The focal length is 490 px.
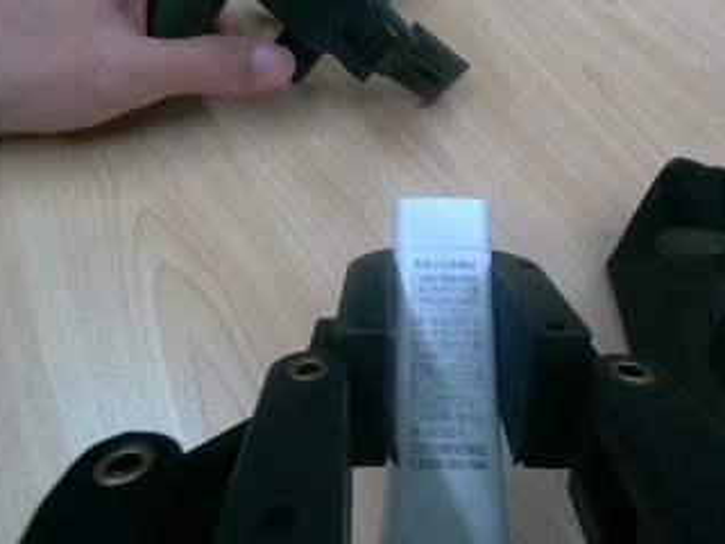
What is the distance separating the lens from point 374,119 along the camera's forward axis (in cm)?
23.0

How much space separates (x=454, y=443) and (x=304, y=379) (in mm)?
32

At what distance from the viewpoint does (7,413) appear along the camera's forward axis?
6.56 inches

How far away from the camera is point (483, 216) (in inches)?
4.30

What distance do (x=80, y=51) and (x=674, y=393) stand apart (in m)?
0.209

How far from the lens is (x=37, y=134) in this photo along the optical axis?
22.7 cm

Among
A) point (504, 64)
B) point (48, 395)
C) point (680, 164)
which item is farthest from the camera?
point (504, 64)

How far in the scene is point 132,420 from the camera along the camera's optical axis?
0.540 feet

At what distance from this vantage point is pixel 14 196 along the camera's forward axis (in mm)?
210

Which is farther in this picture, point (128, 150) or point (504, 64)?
point (504, 64)

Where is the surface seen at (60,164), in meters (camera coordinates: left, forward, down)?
(0.130, 0.219, -0.046)

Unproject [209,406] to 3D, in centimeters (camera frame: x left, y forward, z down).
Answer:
(5.0, 16.6, 4.5)

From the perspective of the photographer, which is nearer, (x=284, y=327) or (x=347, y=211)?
(x=284, y=327)

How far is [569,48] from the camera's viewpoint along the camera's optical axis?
10.02 inches

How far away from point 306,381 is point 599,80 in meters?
0.242

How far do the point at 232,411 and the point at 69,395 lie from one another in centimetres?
5.5

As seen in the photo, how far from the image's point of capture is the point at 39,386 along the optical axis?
0.171 meters

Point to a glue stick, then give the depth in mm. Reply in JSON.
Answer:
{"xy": [440, 375], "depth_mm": 91}
